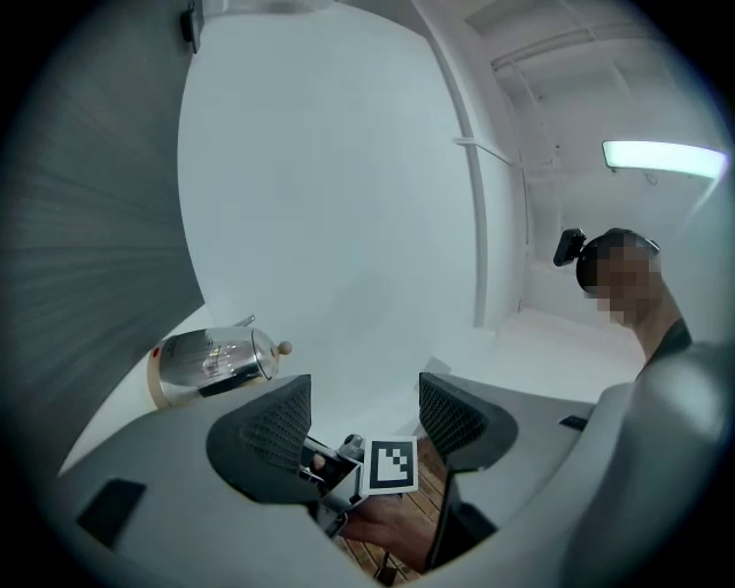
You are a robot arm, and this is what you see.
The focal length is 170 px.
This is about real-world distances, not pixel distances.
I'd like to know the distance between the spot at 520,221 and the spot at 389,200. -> Approximately 149.3 cm.
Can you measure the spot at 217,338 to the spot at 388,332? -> My estimate is 63.0 cm.
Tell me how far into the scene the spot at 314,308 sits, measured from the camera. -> About 55.7 cm.
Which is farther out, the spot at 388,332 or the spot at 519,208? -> The spot at 519,208 lies farther out.
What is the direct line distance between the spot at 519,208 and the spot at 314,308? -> Close to 187.6 cm.
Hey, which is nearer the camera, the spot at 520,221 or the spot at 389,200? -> That would be the spot at 389,200.
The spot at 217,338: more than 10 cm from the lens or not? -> yes
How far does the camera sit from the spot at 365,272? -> 62.8 cm, roughly.
